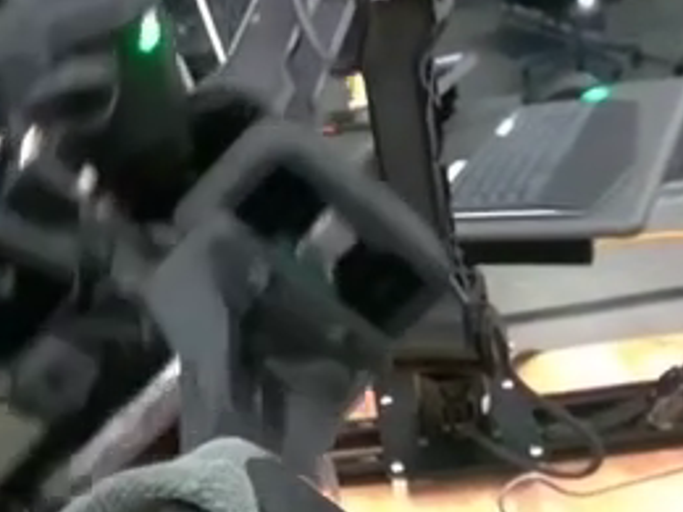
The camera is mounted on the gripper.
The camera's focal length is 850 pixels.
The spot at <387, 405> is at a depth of 31.1 inches.
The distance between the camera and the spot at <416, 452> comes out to 28.9 inches.
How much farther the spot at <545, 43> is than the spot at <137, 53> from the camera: 134.3 inches.
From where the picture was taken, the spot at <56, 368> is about 9.4 inches away.
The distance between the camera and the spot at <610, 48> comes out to 146.1 inches.
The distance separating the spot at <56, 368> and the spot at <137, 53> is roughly 4.1 inches.
